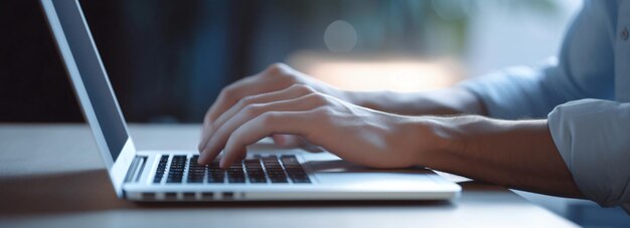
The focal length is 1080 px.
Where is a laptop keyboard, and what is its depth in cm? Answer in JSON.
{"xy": [233, 173], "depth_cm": 76.4}
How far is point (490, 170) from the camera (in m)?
0.786
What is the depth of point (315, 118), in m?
0.784
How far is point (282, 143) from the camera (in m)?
0.978
